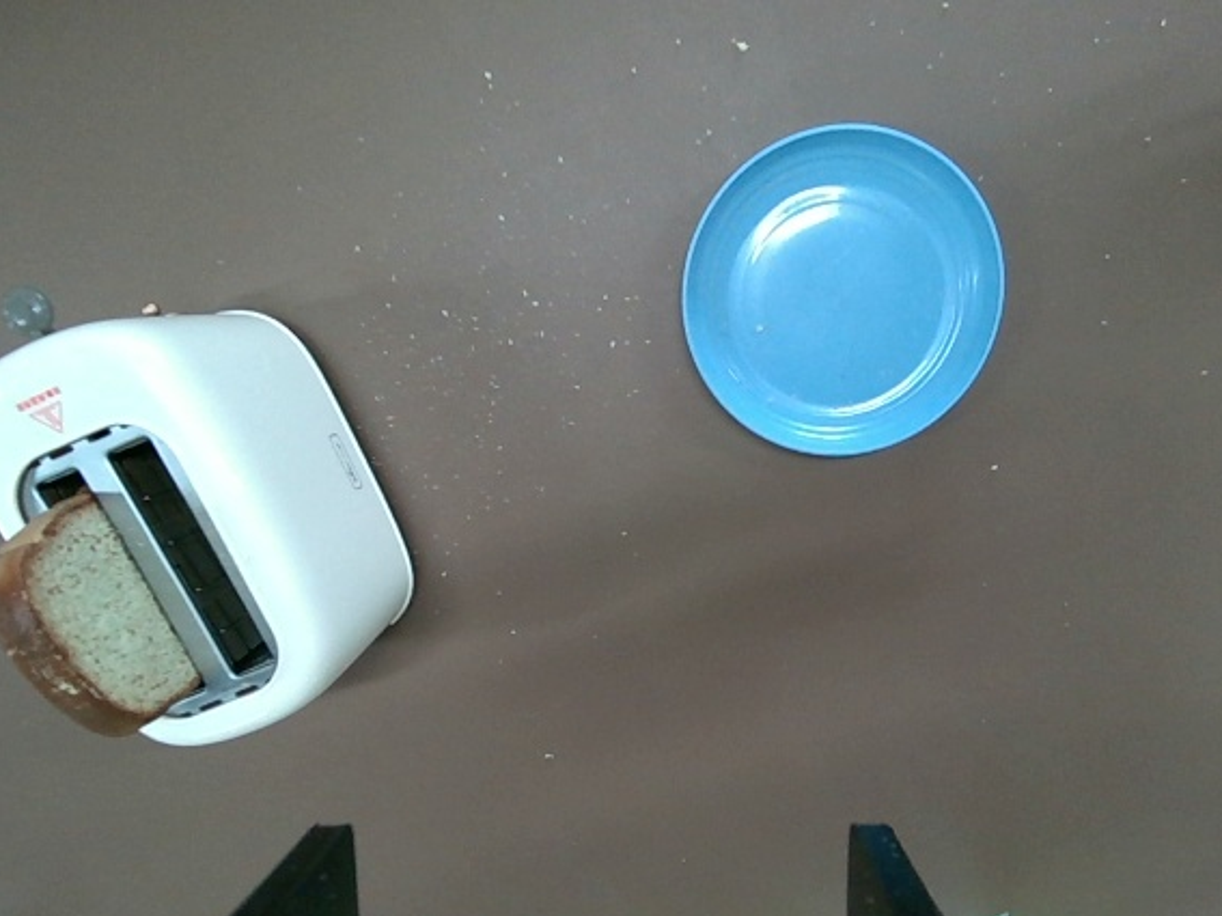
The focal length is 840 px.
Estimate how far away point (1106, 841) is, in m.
0.64
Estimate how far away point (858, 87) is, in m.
0.50
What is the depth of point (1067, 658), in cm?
59.8
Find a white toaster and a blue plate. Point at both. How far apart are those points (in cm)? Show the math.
White toaster: pixel (223, 462), depth ≈ 40.8 cm
Blue plate: pixel (843, 287), depth ≈ 52.7 cm
Offset in the image plane ≈ 35.2 cm
Depth offset = 52.7 − 40.8 = 11.9 cm
Straight-line distance = √(offset in the image plane² + depth offset²) = √(35.2² + 11.9²) = 37.2 cm
